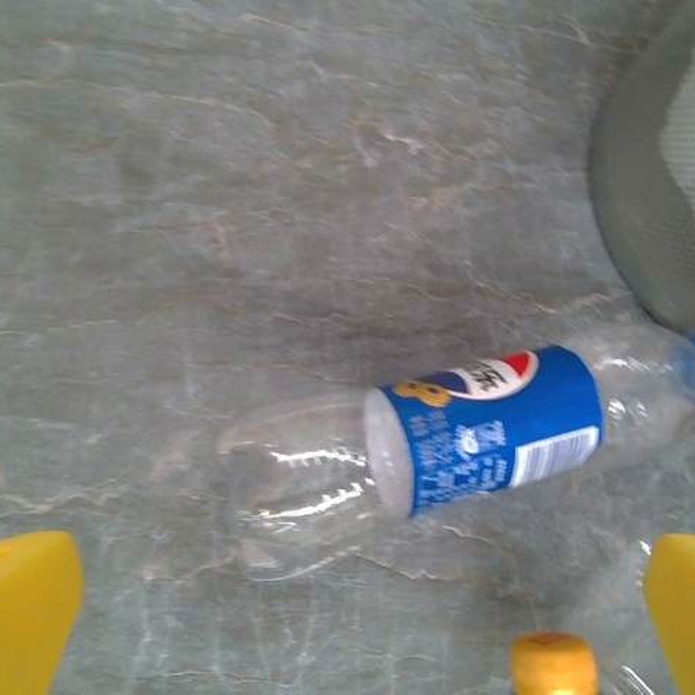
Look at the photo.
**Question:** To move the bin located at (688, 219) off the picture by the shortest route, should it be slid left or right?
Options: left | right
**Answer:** right

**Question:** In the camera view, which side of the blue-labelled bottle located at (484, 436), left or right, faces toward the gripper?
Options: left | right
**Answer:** left

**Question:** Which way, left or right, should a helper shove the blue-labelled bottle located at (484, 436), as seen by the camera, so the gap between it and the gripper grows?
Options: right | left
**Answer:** right

